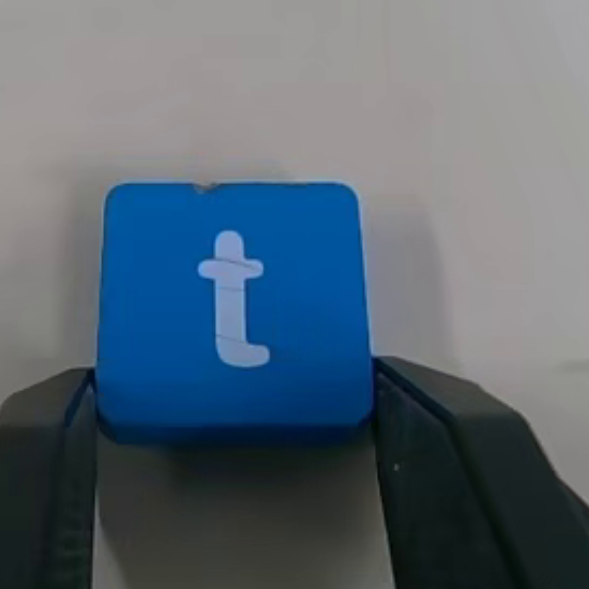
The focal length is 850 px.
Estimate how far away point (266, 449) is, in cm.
11.1
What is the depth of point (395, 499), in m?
0.087
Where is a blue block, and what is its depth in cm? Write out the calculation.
Position in the image: (234, 329)
Edges: (100, 312), (365, 312)
Span in the image = 365 - 100 = 265 px
Actual span ≈ 3.0 cm
Distance = focal length · actual span / span in the image = 850 · 3.0 / 265 = 9.6 cm
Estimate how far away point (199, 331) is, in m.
0.097
